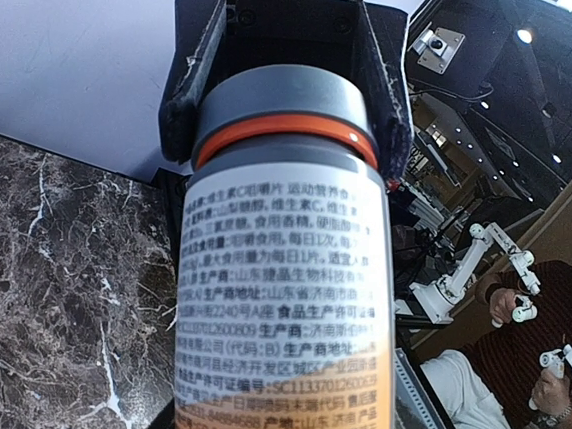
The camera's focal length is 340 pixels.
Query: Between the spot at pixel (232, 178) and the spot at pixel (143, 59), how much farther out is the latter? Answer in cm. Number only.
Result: 45.9
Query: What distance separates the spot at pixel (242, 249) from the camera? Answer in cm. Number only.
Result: 6.3
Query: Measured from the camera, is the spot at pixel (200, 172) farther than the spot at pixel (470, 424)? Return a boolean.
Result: False
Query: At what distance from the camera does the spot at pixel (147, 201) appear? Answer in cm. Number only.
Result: 57.6
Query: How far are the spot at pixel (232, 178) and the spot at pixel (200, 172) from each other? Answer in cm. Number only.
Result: 1.1
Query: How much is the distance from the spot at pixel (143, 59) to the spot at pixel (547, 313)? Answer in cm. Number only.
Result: 120.1
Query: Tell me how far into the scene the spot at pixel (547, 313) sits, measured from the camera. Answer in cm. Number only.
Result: 78.7
